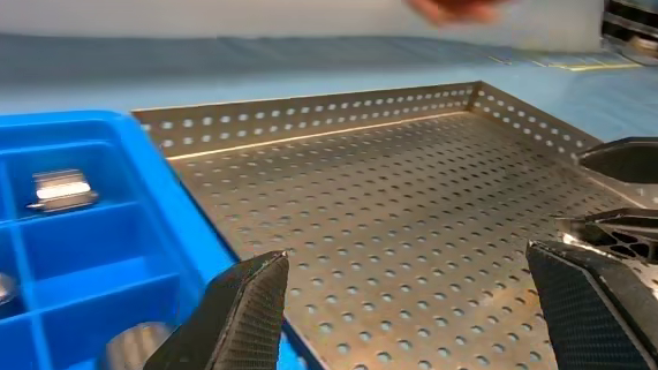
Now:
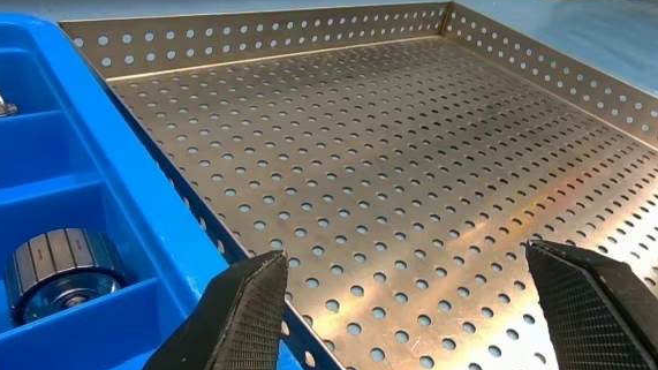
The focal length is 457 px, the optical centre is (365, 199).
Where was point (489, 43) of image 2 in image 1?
[511, 117]
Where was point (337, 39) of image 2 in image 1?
[373, 118]
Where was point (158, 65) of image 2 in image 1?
[212, 145]
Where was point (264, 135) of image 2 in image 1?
[307, 213]
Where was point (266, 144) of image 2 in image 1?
[310, 222]
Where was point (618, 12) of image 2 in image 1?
[635, 84]
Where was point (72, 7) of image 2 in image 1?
[136, 89]
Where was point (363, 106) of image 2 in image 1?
[397, 184]
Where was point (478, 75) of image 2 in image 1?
[503, 151]
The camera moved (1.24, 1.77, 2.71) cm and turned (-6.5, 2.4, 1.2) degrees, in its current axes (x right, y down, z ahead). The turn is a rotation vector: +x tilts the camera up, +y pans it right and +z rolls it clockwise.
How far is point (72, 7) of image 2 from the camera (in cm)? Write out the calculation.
Same point in image 1: (136, 89)
Lens distortion: too large to triangulate
Depth ≈ 41.1 cm
